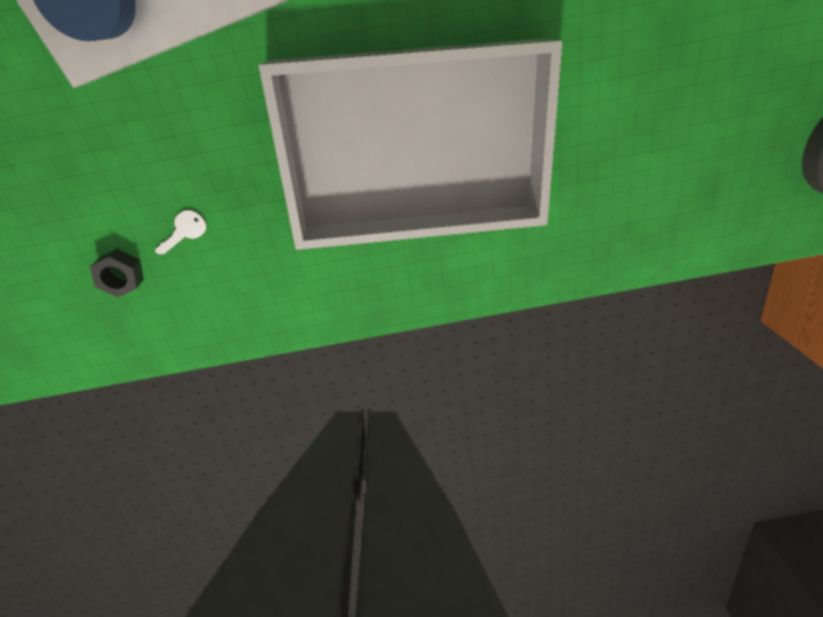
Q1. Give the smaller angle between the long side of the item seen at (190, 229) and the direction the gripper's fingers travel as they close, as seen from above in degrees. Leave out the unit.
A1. 36

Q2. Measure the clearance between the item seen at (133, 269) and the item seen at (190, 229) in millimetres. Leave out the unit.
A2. 17

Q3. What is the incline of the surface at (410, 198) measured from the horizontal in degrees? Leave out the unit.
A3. 0

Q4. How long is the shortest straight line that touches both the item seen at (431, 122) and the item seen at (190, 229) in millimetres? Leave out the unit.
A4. 72

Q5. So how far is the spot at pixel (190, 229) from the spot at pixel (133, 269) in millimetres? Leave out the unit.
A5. 56

